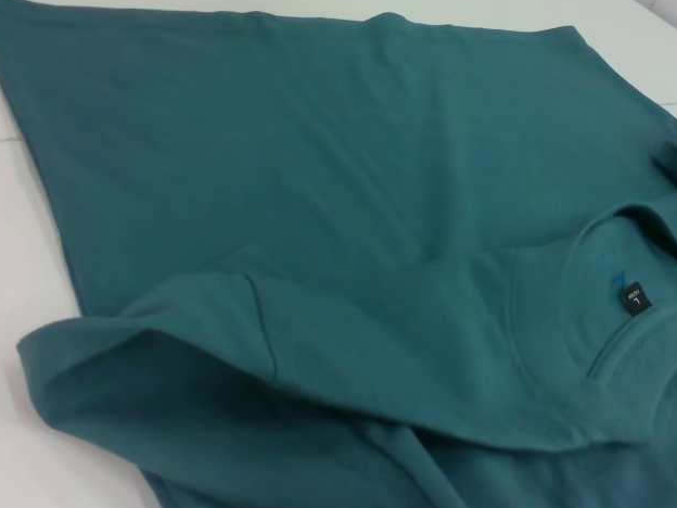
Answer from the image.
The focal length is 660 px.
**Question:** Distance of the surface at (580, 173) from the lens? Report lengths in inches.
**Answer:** 18 inches

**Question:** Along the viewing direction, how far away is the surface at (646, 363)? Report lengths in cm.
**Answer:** 33 centimeters

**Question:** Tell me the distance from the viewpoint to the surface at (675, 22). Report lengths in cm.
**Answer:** 84 centimeters

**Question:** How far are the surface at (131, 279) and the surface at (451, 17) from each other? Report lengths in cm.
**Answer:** 45 centimeters

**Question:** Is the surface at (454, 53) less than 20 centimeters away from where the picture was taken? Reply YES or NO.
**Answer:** NO

